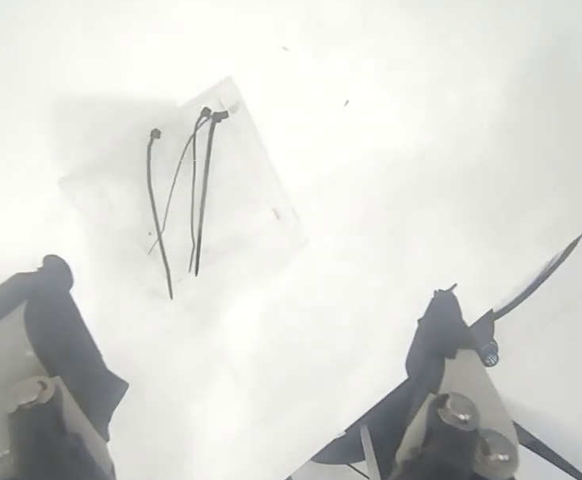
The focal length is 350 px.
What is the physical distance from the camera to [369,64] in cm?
23.1

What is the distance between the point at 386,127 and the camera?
246 millimetres

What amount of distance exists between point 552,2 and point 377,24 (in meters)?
0.12

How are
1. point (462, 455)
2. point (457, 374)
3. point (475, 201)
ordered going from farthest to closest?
point (475, 201) → point (457, 374) → point (462, 455)

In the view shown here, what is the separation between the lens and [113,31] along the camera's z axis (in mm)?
182

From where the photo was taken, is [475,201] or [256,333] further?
[475,201]

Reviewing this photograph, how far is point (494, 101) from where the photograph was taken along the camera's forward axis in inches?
10.52

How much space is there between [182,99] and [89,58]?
4.8 cm

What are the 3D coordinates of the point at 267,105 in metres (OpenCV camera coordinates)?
(-0.016, -0.076, 0.217)

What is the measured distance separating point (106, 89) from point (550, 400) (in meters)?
2.02

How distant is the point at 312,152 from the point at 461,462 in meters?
0.19

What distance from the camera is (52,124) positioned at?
182mm

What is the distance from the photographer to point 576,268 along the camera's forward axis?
4.651ft

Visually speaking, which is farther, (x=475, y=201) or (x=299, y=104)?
(x=475, y=201)

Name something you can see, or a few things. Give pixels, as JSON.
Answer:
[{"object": "zip ties", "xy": [204, 203]}, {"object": "clear tray", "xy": [258, 186]}]

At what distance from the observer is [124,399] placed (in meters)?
0.24

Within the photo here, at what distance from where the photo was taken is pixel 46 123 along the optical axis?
0.18 metres

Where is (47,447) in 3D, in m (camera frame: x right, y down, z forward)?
(-0.050, 0.042, 0.062)
